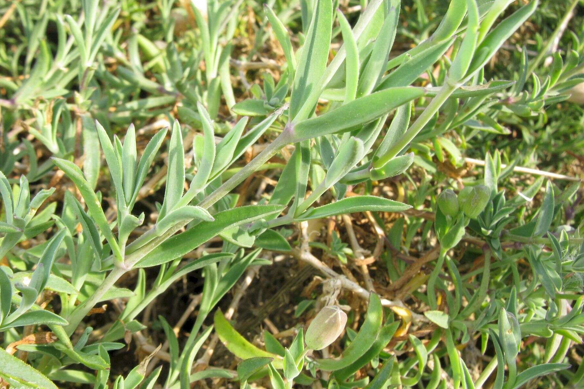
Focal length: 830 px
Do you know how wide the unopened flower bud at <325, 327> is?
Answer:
0.8 cm
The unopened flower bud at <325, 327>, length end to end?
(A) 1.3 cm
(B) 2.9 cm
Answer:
A
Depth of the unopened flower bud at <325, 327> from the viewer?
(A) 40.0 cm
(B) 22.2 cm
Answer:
B
